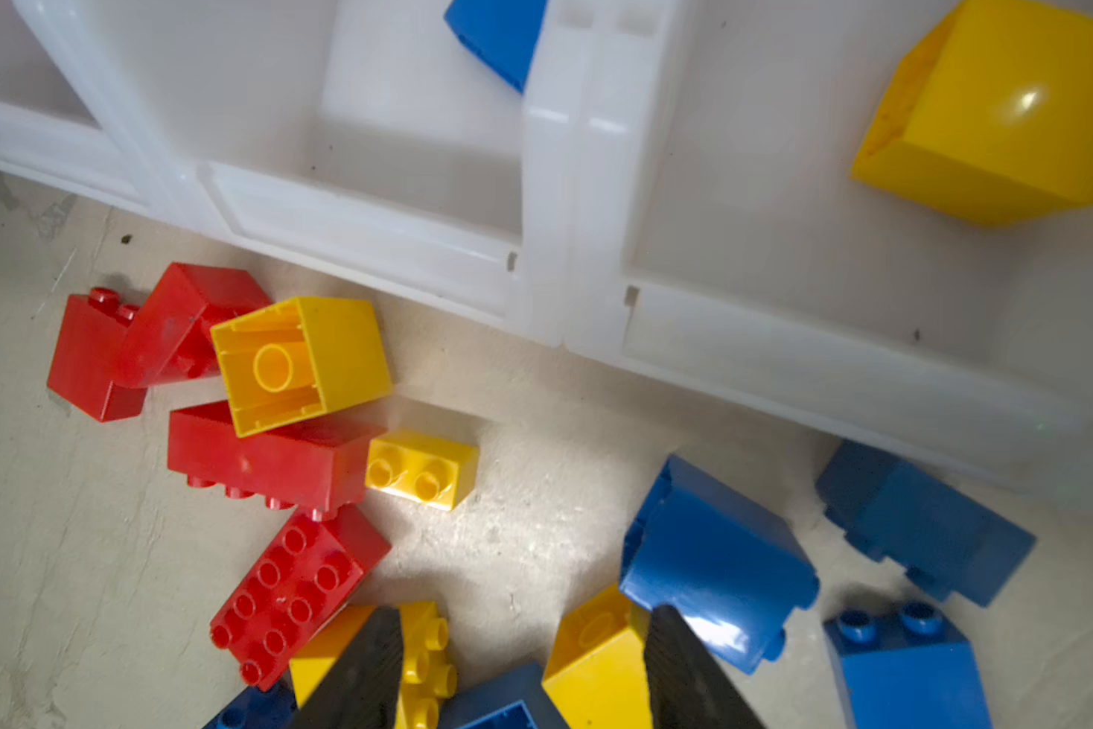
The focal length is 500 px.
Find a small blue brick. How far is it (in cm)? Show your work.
Location: (902, 514)
Edge pixels: (897, 561), (942, 483)
Apparent span = √((942 − 897)² + (561 − 483)²) = 90 px
True span ≈ 2.0 cm
Distance from the camera = focal length × true span / apparent span = 500 × 2.0 / 90 = 11.1 cm
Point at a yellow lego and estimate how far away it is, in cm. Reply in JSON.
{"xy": [1017, 102], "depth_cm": 10.5}
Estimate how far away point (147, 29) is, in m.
0.122
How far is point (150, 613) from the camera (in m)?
0.219
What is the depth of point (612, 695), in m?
0.139
